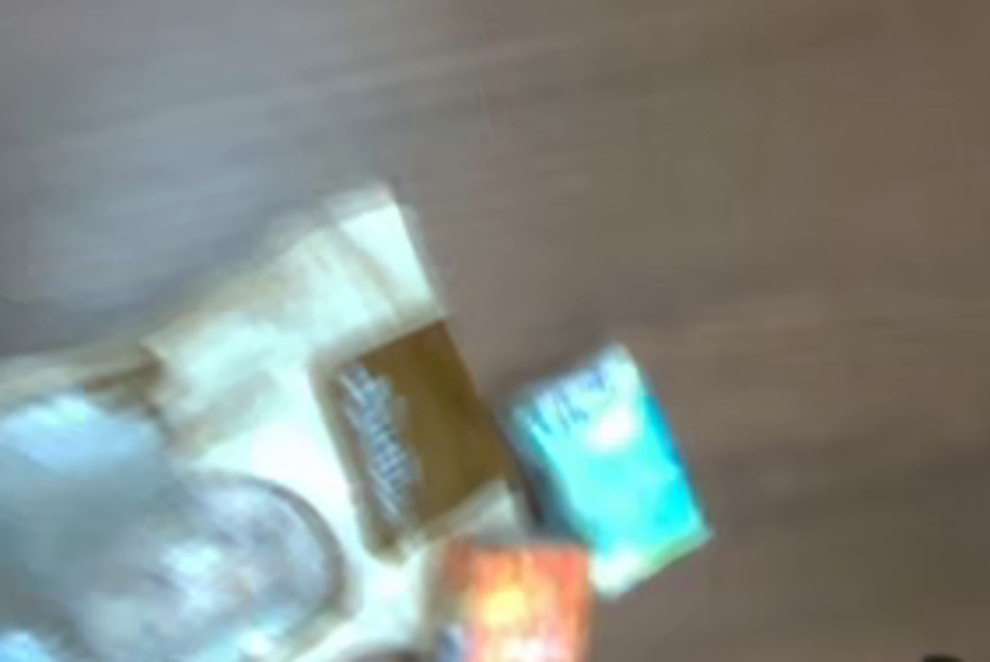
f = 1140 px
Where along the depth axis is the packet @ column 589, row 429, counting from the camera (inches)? 15.4 in or so.
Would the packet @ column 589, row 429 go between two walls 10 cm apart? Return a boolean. True
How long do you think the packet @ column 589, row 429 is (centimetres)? 7.9 cm.
